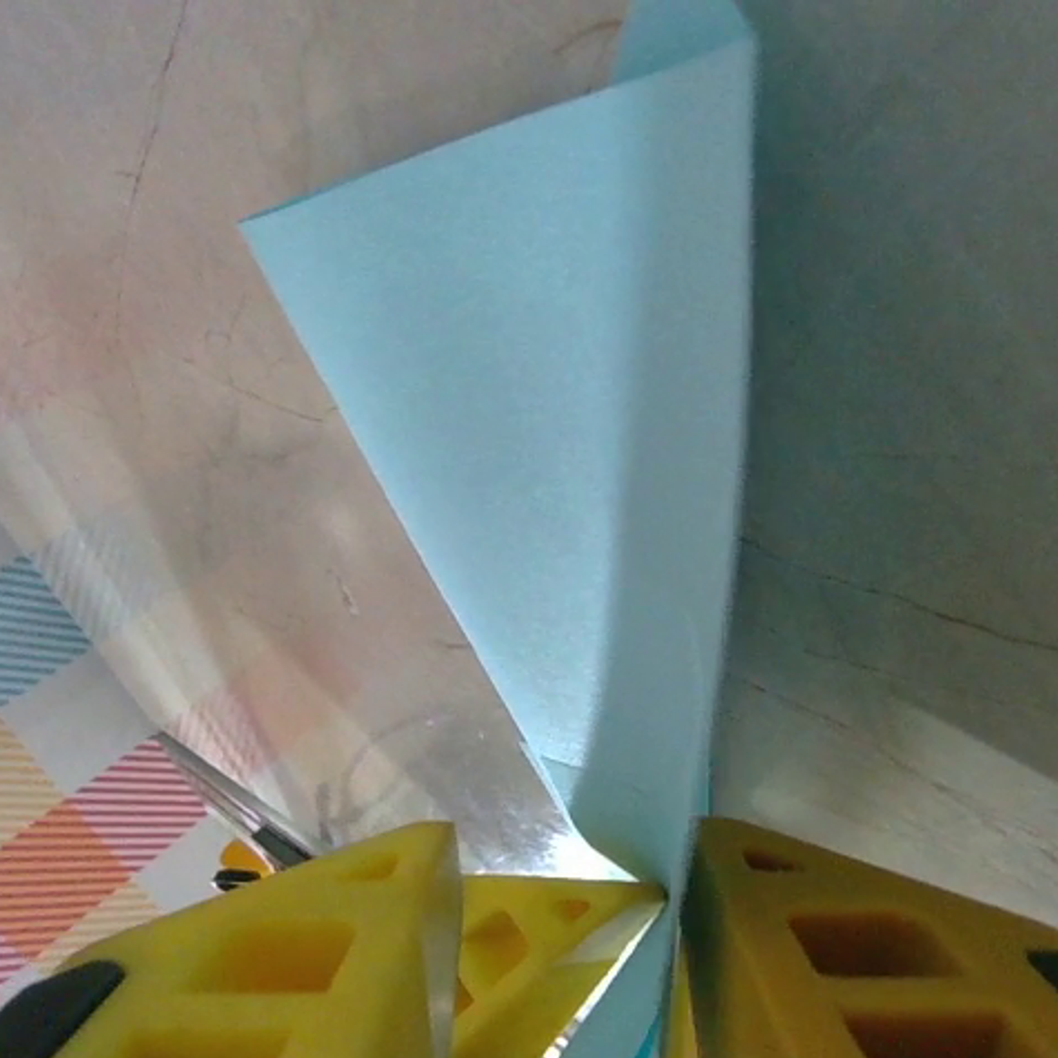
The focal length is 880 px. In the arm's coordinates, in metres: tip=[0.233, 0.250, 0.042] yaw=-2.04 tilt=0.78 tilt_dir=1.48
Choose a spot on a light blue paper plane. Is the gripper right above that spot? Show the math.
Light blue paper plane: at (515, 306)
Spot straight below the gripper: (742, 686)
Gap right in the image ≈ -0.033 m
Gap up in the image ≈ 0.043 m
Image right, in the arm's axes = (cos(yaw), sin(yaw)) = (cos(-2.04), sin(-2.04)) = (-0.452, -0.892)
Image up, in the arm's axes = (-sin(yaw), cos(yaw)) = (0.892, -0.452)
Move = gap right × image right + gap up × image up = -0.033 × (-0.452, -0.892) + 0.043 × (0.892, -0.452) = (0.053, 0.010) m
Goal = tip + move = (0.233, 0.250) + (0.053, 0.010) = (0.286, 0.260) m
Distance to move = √(0.053² + 0.010²) = 0.054 m
Lined up (within 0.02 m)? 0.054 ≥ 0.02, so no
